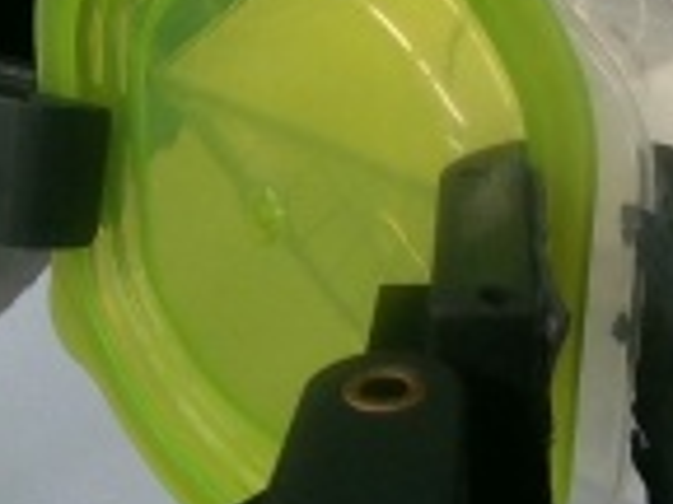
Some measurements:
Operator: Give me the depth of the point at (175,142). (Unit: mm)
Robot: 166
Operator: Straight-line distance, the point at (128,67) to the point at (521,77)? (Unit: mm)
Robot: 81
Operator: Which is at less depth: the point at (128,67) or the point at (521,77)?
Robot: point at (521,77)
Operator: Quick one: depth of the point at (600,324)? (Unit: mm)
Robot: 100
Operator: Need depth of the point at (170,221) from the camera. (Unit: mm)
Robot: 172
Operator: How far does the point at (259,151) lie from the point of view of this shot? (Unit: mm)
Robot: 152
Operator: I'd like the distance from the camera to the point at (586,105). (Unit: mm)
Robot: 102
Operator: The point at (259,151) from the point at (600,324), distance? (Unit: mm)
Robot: 68
